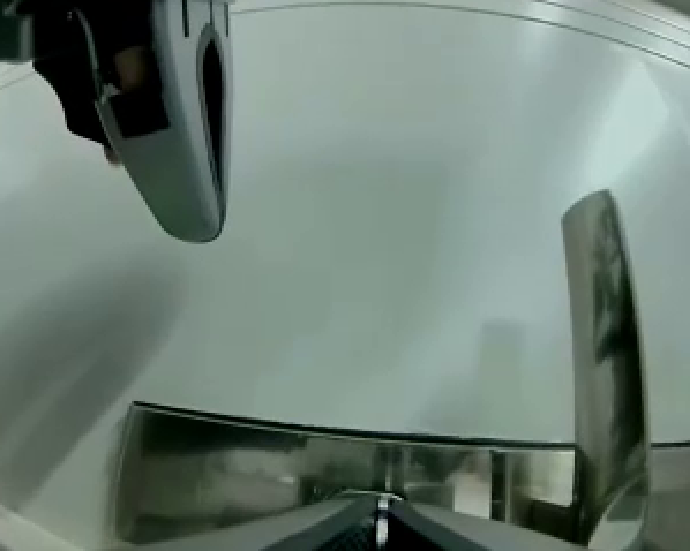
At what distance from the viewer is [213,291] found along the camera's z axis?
0.636ft

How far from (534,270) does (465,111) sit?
0.457 feet

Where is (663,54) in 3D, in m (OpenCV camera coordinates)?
(0.363, -0.288, 0.286)

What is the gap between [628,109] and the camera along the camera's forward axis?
23.4cm

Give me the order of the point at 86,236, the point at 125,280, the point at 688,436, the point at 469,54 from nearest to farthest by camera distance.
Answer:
1. the point at 688,436
2. the point at 125,280
3. the point at 86,236
4. the point at 469,54

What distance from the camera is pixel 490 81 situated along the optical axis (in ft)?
0.849

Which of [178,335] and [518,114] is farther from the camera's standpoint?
[518,114]

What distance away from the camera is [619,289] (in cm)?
9.1

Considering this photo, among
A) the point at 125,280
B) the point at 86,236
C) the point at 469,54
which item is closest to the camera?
the point at 125,280

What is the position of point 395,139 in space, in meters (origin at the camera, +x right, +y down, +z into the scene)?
(0.033, -0.094, 0.234)

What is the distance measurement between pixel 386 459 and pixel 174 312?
0.460 feet

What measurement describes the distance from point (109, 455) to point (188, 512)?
0.059m

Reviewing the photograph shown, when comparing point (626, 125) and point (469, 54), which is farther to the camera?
point (469, 54)

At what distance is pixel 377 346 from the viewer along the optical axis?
0.165 meters

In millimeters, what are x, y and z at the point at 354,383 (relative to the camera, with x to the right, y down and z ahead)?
(4, 51, 158)

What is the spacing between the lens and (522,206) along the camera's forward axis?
0.195m

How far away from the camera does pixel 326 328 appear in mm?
174

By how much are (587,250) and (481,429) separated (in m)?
0.091

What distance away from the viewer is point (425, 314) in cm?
17.0

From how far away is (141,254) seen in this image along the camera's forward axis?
215 millimetres

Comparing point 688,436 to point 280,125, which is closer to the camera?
point 688,436

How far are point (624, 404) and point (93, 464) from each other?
0.793 feet

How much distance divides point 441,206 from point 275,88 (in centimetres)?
18.2
